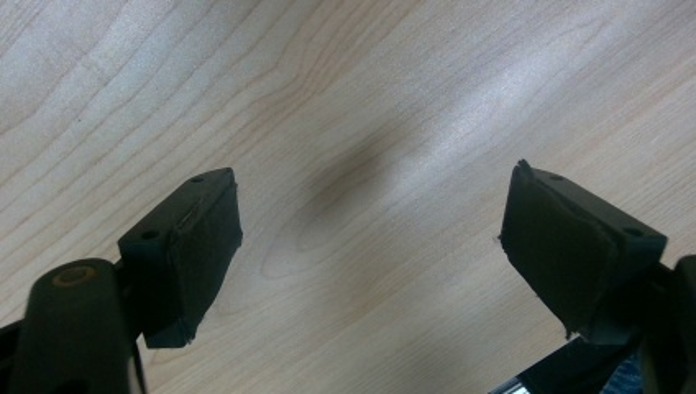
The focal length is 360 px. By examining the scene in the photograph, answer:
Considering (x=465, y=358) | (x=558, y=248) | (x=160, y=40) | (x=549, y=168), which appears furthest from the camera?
(x=465, y=358)

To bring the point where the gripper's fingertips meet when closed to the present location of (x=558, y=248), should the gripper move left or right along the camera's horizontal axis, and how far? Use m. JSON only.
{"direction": "right", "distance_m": 0.037}

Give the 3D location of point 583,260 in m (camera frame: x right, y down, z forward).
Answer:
(0.049, 0.013, 0.073)

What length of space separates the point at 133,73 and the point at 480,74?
13.2cm

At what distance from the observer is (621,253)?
0.07 metres

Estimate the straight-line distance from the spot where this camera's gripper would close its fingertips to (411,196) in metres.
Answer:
0.04

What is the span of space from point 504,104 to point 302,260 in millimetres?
107

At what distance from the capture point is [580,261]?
0.241ft

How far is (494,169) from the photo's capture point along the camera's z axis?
150 mm

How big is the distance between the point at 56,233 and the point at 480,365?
8.17 inches

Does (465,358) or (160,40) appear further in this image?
(465,358)

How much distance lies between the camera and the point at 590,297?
0.07 meters

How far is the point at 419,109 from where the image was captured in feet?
0.46

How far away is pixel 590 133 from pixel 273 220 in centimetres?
13.9

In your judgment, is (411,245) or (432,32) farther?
(411,245)

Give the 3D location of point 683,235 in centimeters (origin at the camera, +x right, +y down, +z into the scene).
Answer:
(15.7, 1.8, 16.4)

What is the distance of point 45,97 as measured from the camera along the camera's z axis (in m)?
0.13

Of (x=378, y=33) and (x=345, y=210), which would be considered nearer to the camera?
(x=378, y=33)

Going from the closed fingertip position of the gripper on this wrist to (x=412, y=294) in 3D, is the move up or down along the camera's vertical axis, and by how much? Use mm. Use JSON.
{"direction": "down", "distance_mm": 40}

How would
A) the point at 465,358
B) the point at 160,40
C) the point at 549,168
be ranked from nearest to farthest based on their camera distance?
the point at 160,40 → the point at 549,168 → the point at 465,358

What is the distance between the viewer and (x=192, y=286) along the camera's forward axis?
77mm

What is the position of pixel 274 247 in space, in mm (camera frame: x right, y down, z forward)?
(-31, 22, 157)

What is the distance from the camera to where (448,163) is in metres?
0.15

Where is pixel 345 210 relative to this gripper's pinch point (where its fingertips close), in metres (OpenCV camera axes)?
(-0.011, 0.000, 0.040)

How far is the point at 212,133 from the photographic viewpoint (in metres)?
0.14

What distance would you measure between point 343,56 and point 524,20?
0.228ft

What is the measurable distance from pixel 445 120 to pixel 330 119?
0.05 meters
